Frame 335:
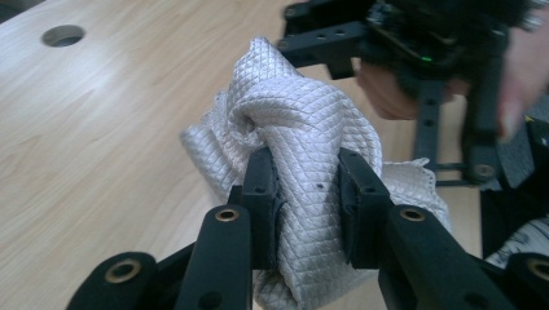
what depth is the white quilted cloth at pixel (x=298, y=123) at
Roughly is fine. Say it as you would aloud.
ninety-four millimetres

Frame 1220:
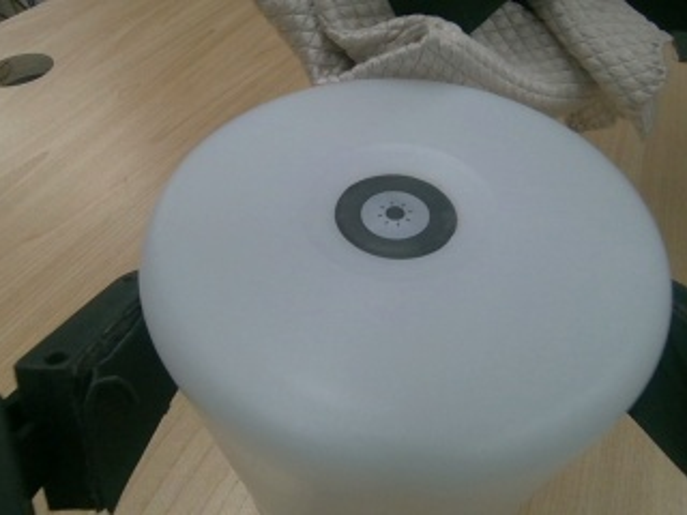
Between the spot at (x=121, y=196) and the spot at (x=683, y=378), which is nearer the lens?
the spot at (x=683, y=378)

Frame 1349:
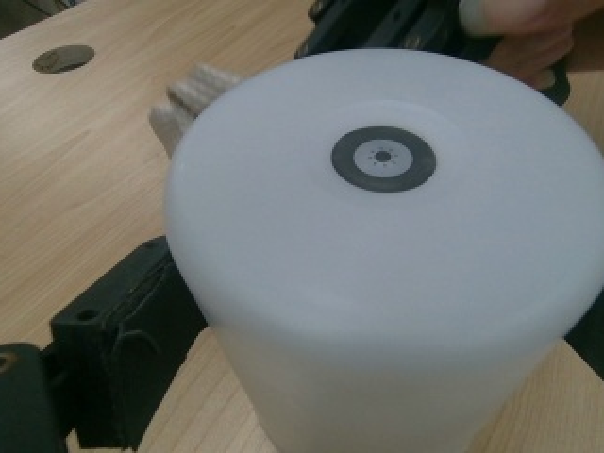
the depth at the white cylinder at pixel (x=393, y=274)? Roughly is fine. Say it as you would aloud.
fifty-one millimetres

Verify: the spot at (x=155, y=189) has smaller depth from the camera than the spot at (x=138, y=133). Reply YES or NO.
YES

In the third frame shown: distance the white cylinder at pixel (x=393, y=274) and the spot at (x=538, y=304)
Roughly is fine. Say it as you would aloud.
eighteen millimetres

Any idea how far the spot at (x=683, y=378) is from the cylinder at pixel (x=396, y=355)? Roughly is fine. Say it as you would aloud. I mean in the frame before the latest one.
forty-six millimetres

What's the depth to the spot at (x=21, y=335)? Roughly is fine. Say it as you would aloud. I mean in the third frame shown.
one hundred ninety-four millimetres

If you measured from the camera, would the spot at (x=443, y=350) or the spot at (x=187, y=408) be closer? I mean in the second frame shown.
the spot at (x=443, y=350)

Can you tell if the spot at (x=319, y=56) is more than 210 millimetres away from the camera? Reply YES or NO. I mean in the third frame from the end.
NO

